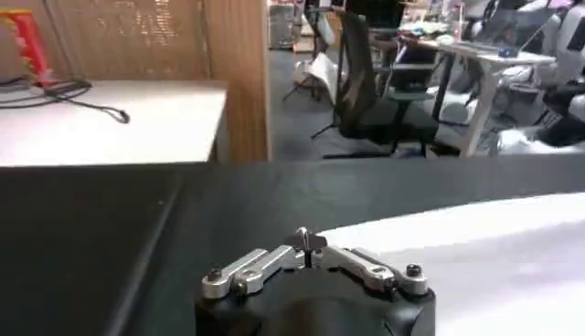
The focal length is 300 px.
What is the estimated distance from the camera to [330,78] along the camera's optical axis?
3267 millimetres

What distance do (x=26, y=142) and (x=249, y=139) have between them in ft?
2.092

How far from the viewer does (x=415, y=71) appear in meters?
3.580

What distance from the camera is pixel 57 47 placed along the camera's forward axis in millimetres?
1130

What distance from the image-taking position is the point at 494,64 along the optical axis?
4.803 feet

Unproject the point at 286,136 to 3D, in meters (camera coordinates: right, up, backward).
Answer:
(-0.034, 0.284, -2.690)

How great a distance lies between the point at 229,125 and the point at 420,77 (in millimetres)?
3177

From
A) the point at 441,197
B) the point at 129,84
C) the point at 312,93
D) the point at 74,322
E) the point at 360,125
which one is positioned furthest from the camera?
the point at 312,93

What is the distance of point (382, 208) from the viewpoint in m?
0.434

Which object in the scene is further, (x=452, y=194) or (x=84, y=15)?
(x=84, y=15)

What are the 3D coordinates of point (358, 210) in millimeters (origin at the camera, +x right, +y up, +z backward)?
(98, -60, -433)

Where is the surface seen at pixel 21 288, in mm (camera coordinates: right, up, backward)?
(-291, -129, -325)

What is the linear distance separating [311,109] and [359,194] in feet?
9.479

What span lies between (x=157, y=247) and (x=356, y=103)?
147.9 centimetres

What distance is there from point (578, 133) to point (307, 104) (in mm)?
2259

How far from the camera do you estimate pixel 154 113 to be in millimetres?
812

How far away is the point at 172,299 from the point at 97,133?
21.64 inches

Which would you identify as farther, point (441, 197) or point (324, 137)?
point (324, 137)

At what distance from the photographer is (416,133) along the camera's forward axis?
1657 mm

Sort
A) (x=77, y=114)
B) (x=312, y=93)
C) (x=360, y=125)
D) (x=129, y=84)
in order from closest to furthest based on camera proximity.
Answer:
(x=77, y=114)
(x=129, y=84)
(x=360, y=125)
(x=312, y=93)

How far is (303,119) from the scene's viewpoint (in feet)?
9.894

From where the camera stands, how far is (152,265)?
1.152 feet

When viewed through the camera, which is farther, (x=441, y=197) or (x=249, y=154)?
(x=249, y=154)
